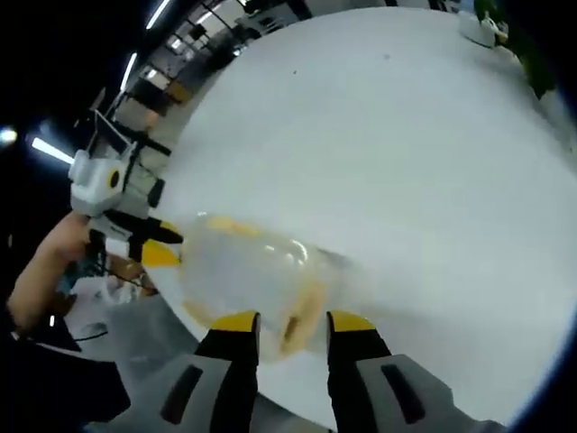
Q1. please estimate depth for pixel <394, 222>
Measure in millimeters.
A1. 174mm

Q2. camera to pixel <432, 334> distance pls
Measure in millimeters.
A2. 122mm

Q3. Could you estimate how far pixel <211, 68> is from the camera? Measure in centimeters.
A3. 304.0cm

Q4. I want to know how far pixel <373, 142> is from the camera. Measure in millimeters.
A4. 206mm

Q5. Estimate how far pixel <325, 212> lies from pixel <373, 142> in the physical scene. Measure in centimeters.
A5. 10.8cm

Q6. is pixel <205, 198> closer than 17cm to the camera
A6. No

